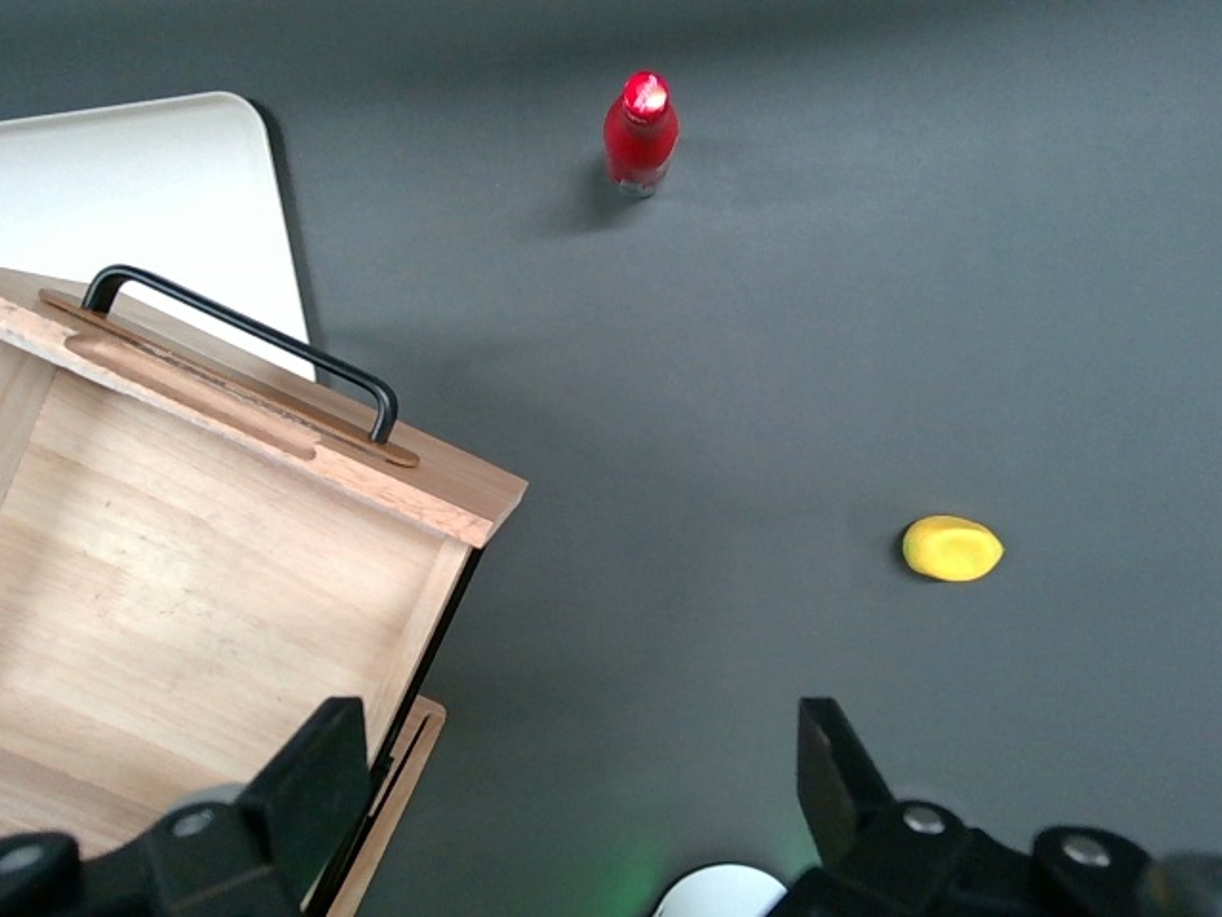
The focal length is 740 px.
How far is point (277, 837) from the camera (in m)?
0.107
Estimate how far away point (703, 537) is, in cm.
67.0
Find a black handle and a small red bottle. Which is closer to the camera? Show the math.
Black handle: pixel (100, 297), depth ≈ 37.3 cm
Small red bottle: pixel (642, 123), depth ≈ 45.5 cm
Comparison: 37.3 < 45.5
Closer to the camera: black handle
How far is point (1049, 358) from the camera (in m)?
0.648
